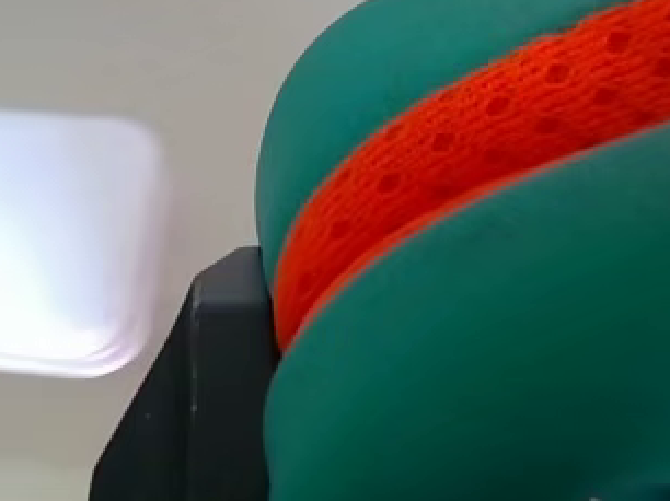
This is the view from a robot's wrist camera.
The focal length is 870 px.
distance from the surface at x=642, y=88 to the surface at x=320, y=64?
35 mm.
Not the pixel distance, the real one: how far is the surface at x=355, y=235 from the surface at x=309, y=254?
4 mm.
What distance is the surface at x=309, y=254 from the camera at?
68 mm.
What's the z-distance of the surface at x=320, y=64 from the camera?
89 mm.
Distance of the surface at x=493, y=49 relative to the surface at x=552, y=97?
7 mm.
